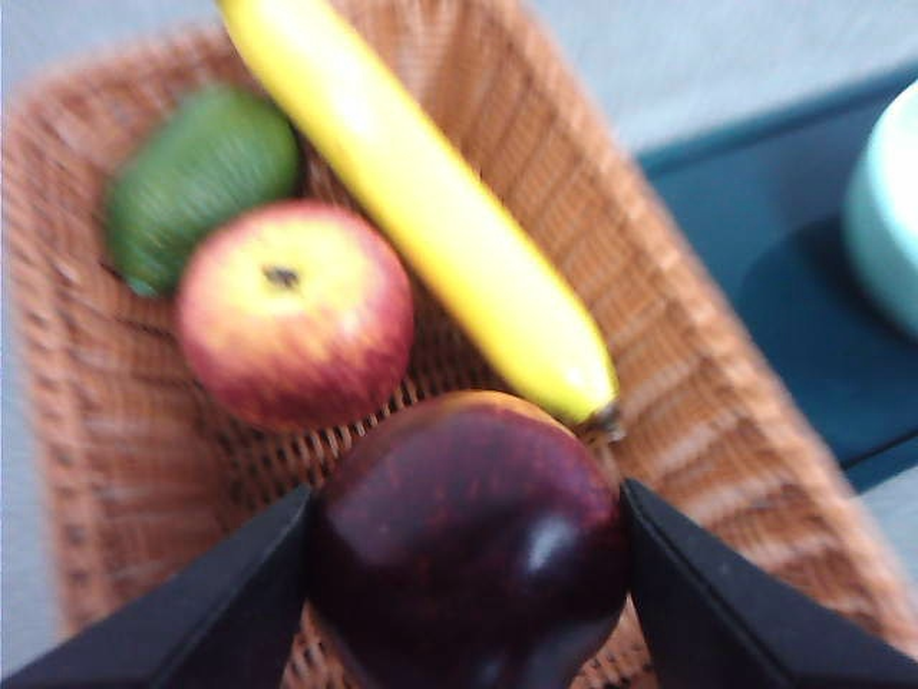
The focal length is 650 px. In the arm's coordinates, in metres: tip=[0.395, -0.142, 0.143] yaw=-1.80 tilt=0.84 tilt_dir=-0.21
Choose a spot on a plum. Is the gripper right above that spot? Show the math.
Plum: pixel (469, 538)
Where the gripper would land: (474, 501)
Error right in the image ≈ -0.001 m
Error up in the image ≈ -0.010 m
Image right, in the arm's axes = (cos(yaw), sin(yaw)) = (cos(-1.80), sin(-1.80)) = (-0.227, -0.974)
Image up, in the arm's axes = (-sin(yaw), cos(yaw)) = (0.974, -0.227)
Move = error right · image right + error up · image up = -0.001 · (-0.227, -0.974) + (-0.010) · (0.974, -0.227) = (-0.010, 0.003) m
Target = tip + move = (0.395, -0.142) + (-0.010, 0.003) = (0.385, -0.139) m
Distance to move = √((-0.010)² + 0.003²) = 0.010 m
Lined up (within 0.02 m)? 0.010 < 0.02, so yes
